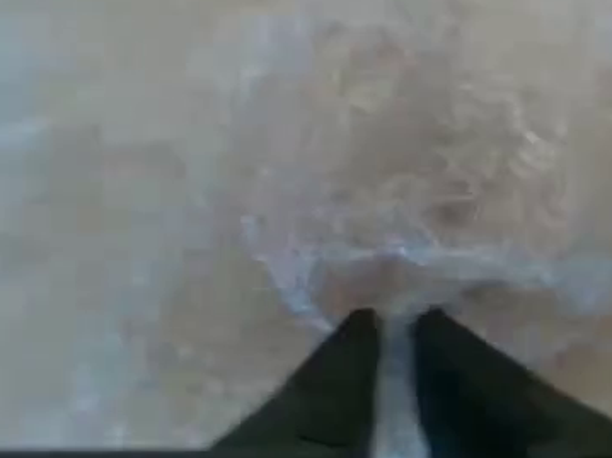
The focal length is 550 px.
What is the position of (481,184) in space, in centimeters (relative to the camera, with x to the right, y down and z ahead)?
(3.5, -0.9, 10.9)

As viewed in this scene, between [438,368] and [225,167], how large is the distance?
60mm

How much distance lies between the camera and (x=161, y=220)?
0.379 ft

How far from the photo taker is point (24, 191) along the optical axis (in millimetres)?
120

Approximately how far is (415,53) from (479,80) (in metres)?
0.014

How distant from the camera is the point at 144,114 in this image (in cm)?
11.8

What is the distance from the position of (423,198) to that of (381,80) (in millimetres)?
25

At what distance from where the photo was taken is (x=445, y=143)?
0.110m

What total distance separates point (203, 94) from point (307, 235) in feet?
0.118

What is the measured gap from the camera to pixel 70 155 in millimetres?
119

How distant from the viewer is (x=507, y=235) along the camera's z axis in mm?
108

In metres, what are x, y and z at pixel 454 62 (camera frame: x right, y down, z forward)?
(0.030, -0.034, 0.111)

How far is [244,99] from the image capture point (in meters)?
0.115

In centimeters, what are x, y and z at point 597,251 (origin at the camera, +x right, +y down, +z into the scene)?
(5.8, 0.4, 10.6)

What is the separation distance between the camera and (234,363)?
112 millimetres

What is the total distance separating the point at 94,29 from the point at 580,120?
4.01 inches

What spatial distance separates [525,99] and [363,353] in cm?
6.3

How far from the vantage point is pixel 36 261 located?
11.8 centimetres
